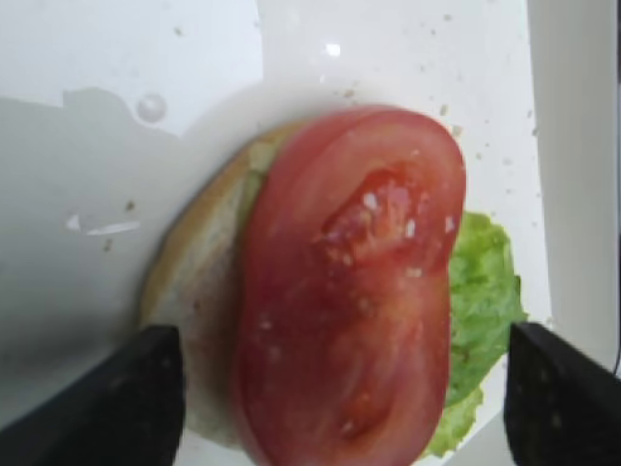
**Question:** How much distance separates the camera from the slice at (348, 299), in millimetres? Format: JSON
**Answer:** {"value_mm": 139}

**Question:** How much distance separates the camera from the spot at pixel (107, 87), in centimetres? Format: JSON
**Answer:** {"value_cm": 12.1}

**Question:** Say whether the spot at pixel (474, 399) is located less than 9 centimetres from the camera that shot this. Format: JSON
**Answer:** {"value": false}

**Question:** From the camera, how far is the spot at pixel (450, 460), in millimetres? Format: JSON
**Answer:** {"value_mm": 238}

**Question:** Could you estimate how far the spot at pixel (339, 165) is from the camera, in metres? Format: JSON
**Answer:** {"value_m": 0.128}

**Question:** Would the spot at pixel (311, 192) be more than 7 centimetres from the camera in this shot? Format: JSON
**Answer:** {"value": true}

